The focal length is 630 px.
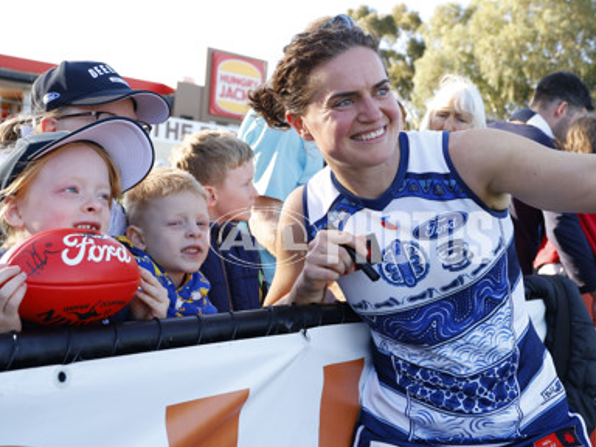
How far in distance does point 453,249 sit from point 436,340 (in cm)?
28

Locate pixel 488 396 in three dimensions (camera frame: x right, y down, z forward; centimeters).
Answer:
(57, 52, 184)

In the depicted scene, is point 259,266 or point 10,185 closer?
point 10,185

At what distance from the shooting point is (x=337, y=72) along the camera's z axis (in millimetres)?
1925

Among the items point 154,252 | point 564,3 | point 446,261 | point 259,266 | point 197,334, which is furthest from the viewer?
point 564,3

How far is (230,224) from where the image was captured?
2.92m

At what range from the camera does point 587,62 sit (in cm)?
2735

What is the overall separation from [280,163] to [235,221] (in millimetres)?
530

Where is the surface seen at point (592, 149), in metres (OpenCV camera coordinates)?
(1.90, -0.48, 3.90)

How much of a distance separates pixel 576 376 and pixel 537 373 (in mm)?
757

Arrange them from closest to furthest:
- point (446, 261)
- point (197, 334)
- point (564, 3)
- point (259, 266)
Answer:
1. point (197, 334)
2. point (446, 261)
3. point (259, 266)
4. point (564, 3)

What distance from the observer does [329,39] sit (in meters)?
1.97

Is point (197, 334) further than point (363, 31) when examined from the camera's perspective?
No

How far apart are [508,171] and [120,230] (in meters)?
1.31

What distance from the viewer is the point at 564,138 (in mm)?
4330

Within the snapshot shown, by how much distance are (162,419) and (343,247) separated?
0.68 m

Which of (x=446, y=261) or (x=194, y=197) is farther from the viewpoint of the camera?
(x=194, y=197)

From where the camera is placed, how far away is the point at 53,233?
134cm

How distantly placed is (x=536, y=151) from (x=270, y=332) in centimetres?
89

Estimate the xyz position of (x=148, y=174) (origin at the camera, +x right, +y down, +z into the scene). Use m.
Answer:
(-0.48, -0.16, 2.08)

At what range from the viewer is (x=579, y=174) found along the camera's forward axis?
5.16 feet

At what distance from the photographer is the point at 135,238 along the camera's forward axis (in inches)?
88.0

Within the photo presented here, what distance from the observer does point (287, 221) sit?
2164 millimetres
